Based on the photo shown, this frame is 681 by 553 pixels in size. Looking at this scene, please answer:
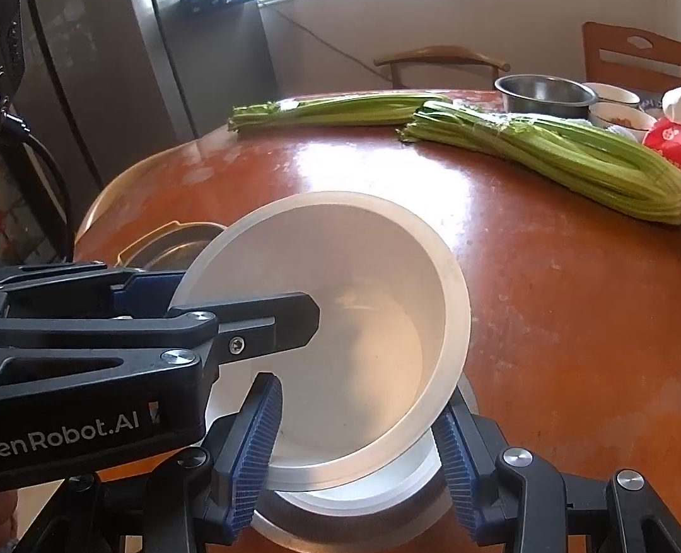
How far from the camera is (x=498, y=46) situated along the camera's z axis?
3.661 feet

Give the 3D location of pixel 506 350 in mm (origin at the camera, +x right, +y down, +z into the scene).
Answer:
(120, 53, 259)

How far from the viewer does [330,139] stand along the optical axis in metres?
0.59

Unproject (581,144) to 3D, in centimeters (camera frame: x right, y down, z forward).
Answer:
(27.9, -15.6, 37.1)

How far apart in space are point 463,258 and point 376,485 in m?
0.23

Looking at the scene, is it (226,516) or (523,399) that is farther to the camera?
(523,399)

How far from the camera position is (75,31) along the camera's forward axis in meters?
0.79

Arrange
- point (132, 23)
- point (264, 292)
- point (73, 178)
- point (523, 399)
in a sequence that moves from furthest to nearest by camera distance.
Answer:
point (73, 178) > point (132, 23) > point (523, 399) > point (264, 292)

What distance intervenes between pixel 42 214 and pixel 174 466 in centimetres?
204.7

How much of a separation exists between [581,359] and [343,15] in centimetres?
141.8

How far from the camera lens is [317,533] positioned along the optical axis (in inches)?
5.97

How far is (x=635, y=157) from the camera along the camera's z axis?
12.19 inches

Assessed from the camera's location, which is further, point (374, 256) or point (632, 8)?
point (632, 8)

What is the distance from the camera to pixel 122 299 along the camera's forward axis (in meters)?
0.13

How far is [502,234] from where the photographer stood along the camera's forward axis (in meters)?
0.35

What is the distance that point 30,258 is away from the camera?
1.49 meters

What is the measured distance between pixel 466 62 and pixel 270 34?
762mm

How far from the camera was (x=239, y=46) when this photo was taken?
3.829 feet

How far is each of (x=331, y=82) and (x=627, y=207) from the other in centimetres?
132.4

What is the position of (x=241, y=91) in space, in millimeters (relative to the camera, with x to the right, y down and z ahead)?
(-352, -645, 1223)

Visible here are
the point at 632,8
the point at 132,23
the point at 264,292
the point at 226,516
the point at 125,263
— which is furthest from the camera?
the point at 632,8

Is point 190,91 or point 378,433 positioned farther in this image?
point 190,91

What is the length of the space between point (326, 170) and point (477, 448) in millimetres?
473
